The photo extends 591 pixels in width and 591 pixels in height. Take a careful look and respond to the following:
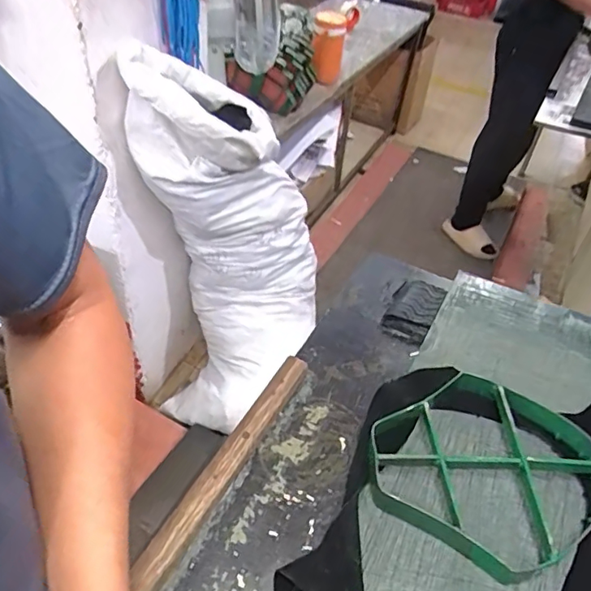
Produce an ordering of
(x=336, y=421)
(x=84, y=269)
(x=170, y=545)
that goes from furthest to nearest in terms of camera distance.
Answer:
(x=336, y=421), (x=170, y=545), (x=84, y=269)

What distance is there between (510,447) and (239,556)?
0.306m

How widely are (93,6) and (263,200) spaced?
0.581m

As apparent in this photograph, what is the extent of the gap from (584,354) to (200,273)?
111.7 cm

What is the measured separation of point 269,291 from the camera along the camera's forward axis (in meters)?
1.583

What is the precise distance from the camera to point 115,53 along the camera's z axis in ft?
3.586

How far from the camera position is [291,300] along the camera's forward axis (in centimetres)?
161.7

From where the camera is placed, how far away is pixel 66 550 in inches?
12.71

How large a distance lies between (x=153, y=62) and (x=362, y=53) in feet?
4.614

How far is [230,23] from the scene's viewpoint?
5.150 ft

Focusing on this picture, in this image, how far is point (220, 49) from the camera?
5.242 feet

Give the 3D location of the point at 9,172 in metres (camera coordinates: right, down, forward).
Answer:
(-0.148, -0.064, 0.275)

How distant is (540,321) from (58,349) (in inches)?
24.77

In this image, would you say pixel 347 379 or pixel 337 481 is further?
pixel 347 379

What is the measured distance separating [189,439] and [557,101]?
1498 millimetres

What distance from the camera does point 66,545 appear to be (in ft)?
1.062

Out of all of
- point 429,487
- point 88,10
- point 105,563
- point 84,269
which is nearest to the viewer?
point 105,563

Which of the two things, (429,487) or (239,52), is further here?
(239,52)

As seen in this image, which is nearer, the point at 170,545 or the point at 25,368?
the point at 25,368

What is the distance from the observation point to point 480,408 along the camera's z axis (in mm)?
619

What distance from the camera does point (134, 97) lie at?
1.097 meters

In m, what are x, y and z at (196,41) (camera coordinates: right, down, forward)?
(-0.242, -0.618, 1.298)

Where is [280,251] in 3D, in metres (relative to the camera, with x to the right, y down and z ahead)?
(-0.043, -0.126, 1.523)
